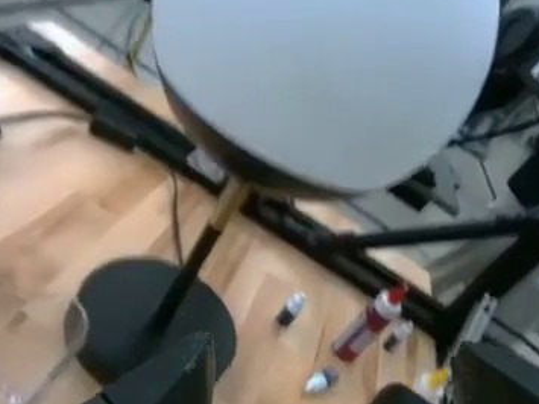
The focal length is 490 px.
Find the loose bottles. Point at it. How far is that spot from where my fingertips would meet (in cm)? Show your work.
Where the fingertips would meet: pixel (339, 356), depth: about 11.0 cm
Loose bottles: pixel (369, 325), depth: about 55.6 cm
Ahead = object depth - fingertip depth = 55.6 - 11.0 = 44.6 cm
Right of the fingertips: about 7.5 cm
Down from the fingertips: about 4.3 cm
Straight-line distance = sqrt(ahead^2 + right^2 + down^2) = sqrt(44.6^2 + 7.5^2 + 4.3^2) = 45.4 cm
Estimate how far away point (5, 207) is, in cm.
47.4
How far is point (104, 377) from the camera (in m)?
0.393
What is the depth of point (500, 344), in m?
0.802
